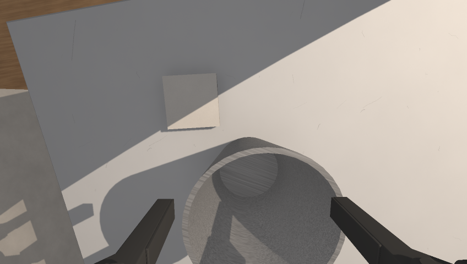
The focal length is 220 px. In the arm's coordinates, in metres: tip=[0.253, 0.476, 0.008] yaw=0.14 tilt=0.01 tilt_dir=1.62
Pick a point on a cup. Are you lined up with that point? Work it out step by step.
Cup: pixel (261, 208)
Going straight down, the gripper lands at: (241, 157)
Offset right in the picture ≈ 0.016 m
Offset up in the picture ≈ -0.042 m
Picture right, in the arm's axes = (cos(yaw), sin(yaw)) = (cos(0.14), sin(0.14)) = (0.990, 0.140)
Picture up, in the arm's axes = (-sin(yaw), cos(yaw)) = (-0.140, 0.990)
Move = offset right × picture right + offset up × picture up = 0.016 × (0.990, 0.140) + (-0.042) × (-0.140, 0.990) = (0.022, -0.039) m
Goal = tip + move = (0.253, 0.476) + (0.022, -0.039) = (0.275, 0.437) m
Distance to move = √(0.022² + (-0.039)²) = 0.045 m
Lined up (within 0.02 m)? 0.045 ≥ 0.02, so no
